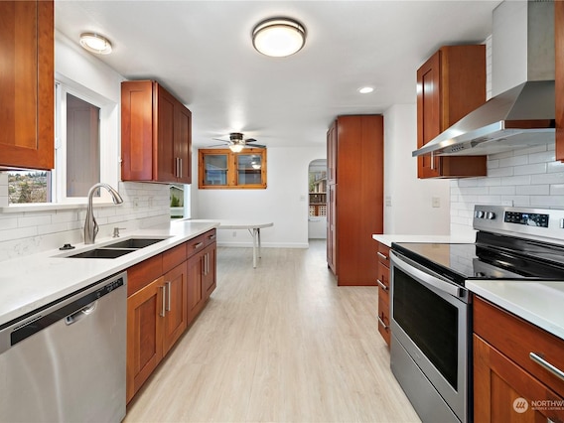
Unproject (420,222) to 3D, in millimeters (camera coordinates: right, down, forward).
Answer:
(1695, 140, 3560)

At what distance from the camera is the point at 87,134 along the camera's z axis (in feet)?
7.79

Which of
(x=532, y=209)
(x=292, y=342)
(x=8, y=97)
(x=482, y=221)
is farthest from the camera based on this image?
(x=292, y=342)

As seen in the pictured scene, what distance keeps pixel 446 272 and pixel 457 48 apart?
5.83 ft

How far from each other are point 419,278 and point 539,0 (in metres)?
1.58

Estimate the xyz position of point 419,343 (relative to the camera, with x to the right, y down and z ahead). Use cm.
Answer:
(74, 71, 157)

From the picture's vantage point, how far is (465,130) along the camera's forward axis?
1.51 metres

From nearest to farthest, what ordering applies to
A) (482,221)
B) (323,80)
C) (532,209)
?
(532,209)
(482,221)
(323,80)

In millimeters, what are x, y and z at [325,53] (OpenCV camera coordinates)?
(340, -1268, 2279)

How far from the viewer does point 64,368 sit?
1024 mm

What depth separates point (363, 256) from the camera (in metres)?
3.98

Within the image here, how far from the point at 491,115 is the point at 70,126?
2809 mm

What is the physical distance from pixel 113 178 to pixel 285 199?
4.58 m

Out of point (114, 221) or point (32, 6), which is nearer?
point (32, 6)

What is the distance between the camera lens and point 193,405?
1611 mm

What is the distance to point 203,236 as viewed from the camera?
288 cm

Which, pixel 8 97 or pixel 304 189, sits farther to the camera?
pixel 304 189

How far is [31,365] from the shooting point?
0.90m

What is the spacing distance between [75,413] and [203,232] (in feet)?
6.11

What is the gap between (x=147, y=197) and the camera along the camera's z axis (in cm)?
301

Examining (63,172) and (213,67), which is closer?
(63,172)

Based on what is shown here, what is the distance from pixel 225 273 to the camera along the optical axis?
4.49m

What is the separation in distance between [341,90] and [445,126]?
1310 millimetres
